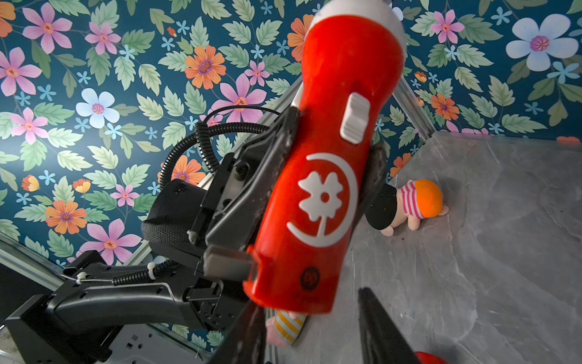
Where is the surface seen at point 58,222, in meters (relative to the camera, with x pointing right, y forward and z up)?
(-0.597, 0.621, -0.096)

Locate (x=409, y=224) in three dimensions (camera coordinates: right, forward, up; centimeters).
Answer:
(26.4, 47.0, -8.7)

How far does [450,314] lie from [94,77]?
0.849 meters

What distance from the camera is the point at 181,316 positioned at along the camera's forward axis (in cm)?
23.5

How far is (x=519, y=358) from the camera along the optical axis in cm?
25.0

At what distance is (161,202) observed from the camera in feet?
0.670

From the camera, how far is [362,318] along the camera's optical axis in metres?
0.085

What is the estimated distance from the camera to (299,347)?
0.515m

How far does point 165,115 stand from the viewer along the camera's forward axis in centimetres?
58.1

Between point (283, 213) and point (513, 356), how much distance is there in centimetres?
37.9

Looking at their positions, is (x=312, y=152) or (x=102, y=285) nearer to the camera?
(x=312, y=152)

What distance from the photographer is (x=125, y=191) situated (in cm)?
62.0

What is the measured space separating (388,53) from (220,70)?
22.42 inches

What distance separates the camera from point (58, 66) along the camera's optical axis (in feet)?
1.736

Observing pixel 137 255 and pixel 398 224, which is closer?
pixel 398 224

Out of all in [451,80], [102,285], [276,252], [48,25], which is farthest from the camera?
[48,25]

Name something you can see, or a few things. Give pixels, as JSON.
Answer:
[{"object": "grey plug", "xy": [227, 264]}]

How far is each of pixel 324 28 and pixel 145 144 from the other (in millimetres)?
636
